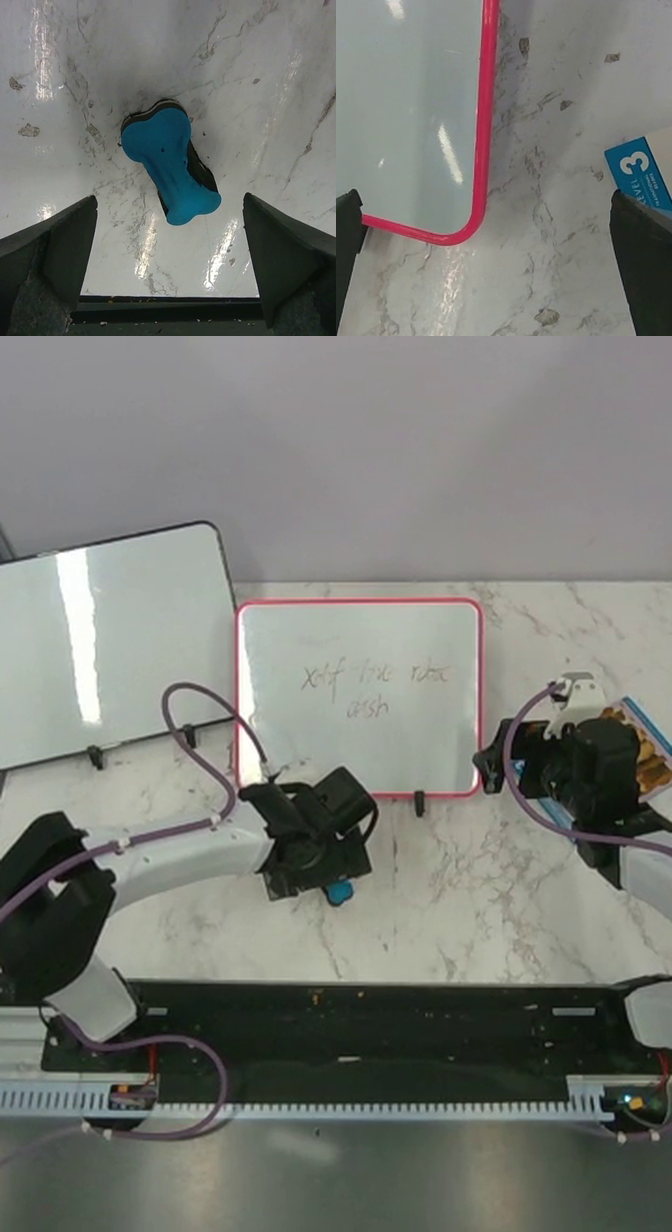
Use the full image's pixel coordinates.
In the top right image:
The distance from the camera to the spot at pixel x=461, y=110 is 20.2 centimeters.
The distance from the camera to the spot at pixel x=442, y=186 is 21.9 centimeters.
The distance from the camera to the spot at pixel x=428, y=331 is 26.0 centimeters.
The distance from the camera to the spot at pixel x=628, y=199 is 13.8 centimeters.
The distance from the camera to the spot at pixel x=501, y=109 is 27.6 centimeters.
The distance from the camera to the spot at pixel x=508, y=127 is 27.2 centimeters.
